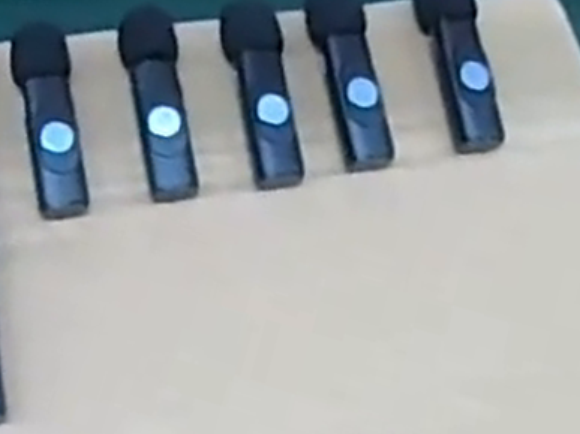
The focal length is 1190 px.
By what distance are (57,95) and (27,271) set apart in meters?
0.06

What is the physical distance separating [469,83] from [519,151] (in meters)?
0.03

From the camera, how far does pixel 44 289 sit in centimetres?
35.8

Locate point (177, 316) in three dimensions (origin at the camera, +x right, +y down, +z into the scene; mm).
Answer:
(-34, 30, 366)

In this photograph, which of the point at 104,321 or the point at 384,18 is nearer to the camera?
the point at 104,321

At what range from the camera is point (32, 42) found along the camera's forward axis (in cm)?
37.8

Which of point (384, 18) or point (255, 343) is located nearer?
point (255, 343)

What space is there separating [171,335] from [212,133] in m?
0.07

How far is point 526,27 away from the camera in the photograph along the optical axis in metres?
0.42

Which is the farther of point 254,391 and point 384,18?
point 384,18

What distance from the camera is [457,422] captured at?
0.37 m

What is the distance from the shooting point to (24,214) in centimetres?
36.4

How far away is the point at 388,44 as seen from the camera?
0.40 meters

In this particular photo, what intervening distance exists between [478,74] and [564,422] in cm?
11.2

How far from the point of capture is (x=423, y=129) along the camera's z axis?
0.40 metres

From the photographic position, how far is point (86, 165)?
0.37 metres

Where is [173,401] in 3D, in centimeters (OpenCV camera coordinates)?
(-3.5, 5.4, 35.6)

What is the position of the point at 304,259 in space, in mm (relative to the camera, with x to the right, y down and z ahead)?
(4, 13, 377)

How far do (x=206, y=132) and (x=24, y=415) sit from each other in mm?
105

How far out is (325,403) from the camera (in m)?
0.36

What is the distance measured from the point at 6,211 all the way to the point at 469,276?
146 millimetres
